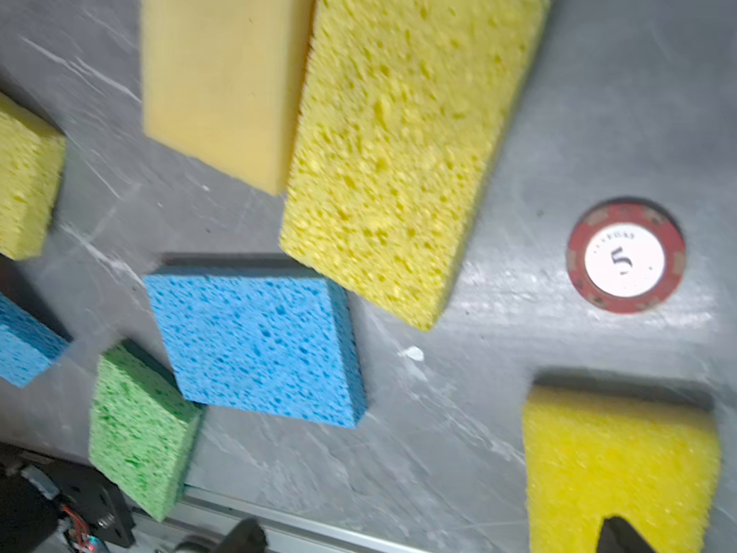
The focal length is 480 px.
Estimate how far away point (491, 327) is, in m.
0.204
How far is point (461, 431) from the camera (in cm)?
23.0
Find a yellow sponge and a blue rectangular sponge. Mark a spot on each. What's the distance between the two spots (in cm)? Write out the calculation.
Yellow sponge: at (426, 34), depth ≈ 15.4 cm
Blue rectangular sponge: at (256, 332), depth ≈ 23.8 cm
Difference in the image plane ≈ 13.2 cm
Depth difference = 23.8 - 15.4 = 8.4 cm
Straight-line distance = √(difference in the image plane² + depth difference²) = √(13.2² + 8.4²) = 15.6 cm
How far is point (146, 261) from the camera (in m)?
0.272
